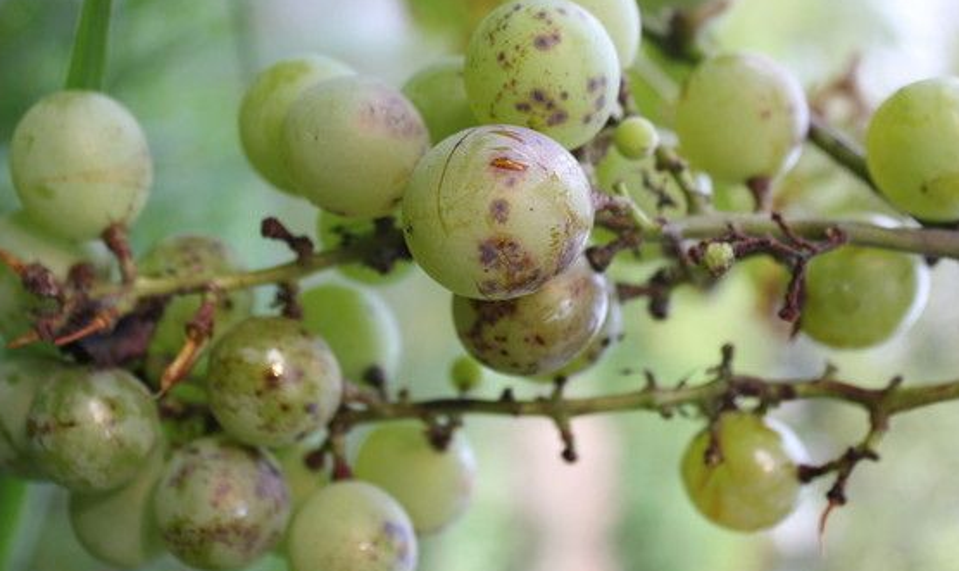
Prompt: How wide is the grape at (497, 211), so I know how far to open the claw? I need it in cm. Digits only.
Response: 1.8

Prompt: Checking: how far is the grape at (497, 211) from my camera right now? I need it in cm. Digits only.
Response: 15.5

